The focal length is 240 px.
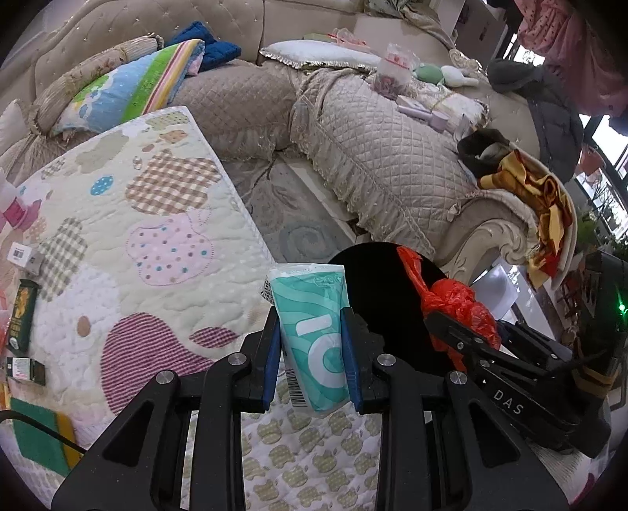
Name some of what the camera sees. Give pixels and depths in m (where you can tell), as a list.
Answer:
- patterned rug [282,204]: 0.939 m
- green-yellow sponge [38,435]
- quilted table [156,235]: 0.215 m
- quilted beige corner sofa [372,157]: 0.714 m
- red bag [455,306]: 0.157 m
- bin [384,283]

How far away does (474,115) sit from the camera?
72.7 centimetres

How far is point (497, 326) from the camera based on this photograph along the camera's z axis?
14.7 cm

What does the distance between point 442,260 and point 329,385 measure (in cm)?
67.2

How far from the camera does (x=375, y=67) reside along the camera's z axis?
1.04 meters

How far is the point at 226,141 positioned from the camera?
35.61 inches

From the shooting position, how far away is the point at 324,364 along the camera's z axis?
0.10m

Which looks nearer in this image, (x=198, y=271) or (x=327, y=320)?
(x=327, y=320)

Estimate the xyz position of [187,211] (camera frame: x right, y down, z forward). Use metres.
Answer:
(-0.135, -0.050, 0.238)

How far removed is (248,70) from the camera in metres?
0.82

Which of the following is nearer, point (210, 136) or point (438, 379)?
point (438, 379)

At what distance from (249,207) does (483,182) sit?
81.1 cm

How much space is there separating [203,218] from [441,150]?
0.73m

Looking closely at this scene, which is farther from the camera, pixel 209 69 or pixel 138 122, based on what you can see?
pixel 209 69

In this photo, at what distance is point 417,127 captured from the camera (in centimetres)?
68.9

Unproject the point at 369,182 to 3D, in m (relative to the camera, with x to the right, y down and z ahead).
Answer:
(0.194, -0.247, 0.757)

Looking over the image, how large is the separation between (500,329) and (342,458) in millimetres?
162

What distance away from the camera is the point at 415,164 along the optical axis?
2.026 ft
